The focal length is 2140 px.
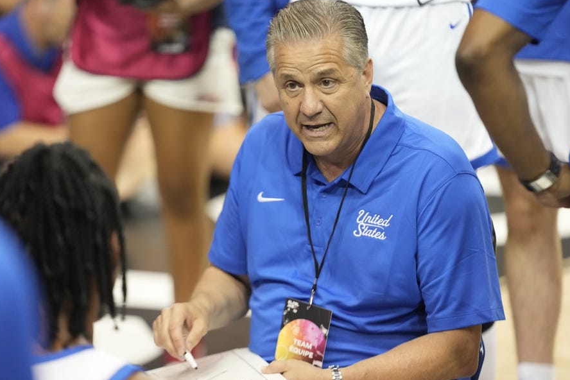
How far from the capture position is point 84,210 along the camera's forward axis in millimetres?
4012

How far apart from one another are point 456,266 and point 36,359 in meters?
1.32

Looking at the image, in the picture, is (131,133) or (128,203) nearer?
(131,133)

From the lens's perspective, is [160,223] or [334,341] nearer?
[334,341]

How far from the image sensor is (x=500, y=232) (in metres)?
10.5

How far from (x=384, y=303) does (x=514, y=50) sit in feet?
2.04

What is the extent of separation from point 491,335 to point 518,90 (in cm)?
88

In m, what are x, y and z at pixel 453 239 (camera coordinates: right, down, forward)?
(0.35, 0.10, 4.44)

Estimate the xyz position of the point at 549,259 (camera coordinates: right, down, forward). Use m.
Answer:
(0.78, 0.20, 6.33)

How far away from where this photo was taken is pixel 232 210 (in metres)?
5.14

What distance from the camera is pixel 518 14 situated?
452 cm

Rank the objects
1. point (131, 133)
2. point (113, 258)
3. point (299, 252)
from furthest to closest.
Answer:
point (131, 133) > point (299, 252) > point (113, 258)

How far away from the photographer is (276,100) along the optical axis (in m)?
5.84

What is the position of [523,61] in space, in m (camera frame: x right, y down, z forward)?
(0.69, -0.37, 6.22)

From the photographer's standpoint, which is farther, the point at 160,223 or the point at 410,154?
the point at 160,223

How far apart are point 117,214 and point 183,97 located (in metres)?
3.00

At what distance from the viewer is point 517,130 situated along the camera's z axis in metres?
4.80

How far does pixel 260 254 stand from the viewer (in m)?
4.89

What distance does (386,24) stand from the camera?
17.9 ft

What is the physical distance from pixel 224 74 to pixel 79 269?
146 inches

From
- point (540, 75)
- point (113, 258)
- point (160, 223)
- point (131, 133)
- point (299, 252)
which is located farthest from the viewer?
point (160, 223)

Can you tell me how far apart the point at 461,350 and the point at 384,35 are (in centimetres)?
125

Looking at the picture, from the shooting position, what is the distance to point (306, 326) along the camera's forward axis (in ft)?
15.4
